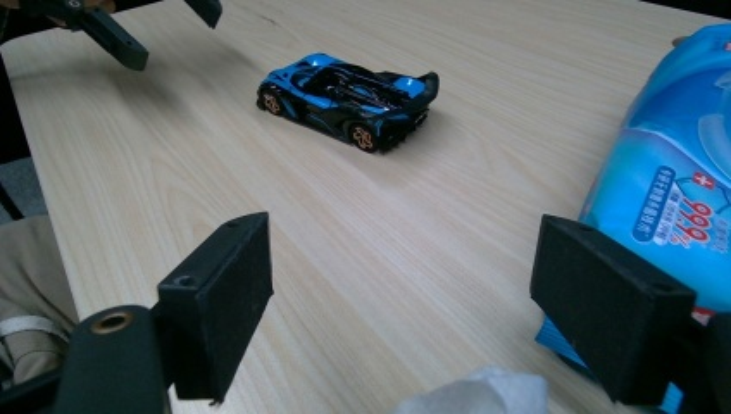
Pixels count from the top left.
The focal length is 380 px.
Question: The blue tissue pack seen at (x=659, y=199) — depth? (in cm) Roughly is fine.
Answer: About 14 centimeters.

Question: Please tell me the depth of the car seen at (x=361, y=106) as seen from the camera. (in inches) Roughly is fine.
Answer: 10 inches, roughly.

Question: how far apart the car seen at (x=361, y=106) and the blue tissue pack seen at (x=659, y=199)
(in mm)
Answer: Looks like 174 millimeters.

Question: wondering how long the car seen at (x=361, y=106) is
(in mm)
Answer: My estimate is 128 millimeters.

